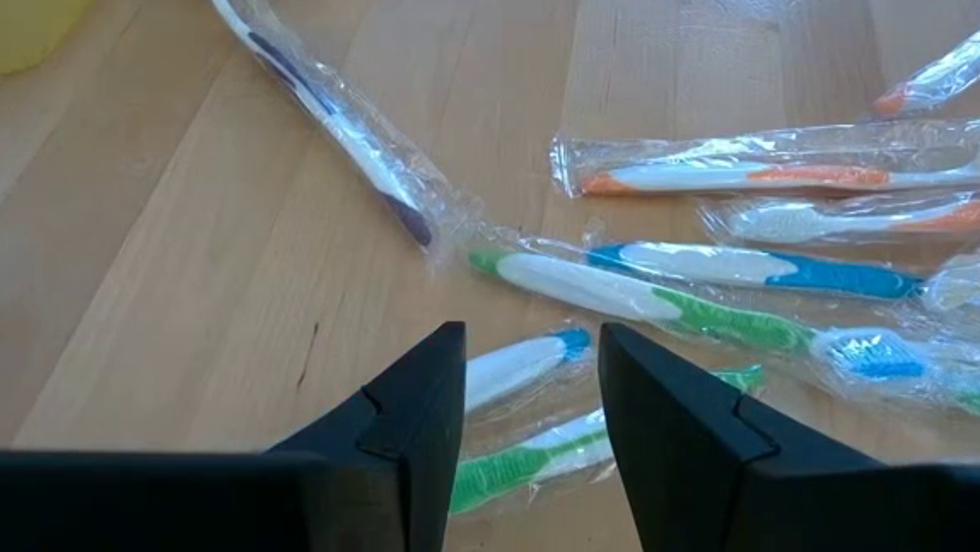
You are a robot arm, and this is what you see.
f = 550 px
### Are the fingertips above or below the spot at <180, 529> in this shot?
above

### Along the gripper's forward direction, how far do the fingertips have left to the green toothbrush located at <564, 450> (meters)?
0.031

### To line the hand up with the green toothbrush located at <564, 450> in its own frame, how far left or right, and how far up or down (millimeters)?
14 right / 51 down

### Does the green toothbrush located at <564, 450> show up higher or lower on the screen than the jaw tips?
lower

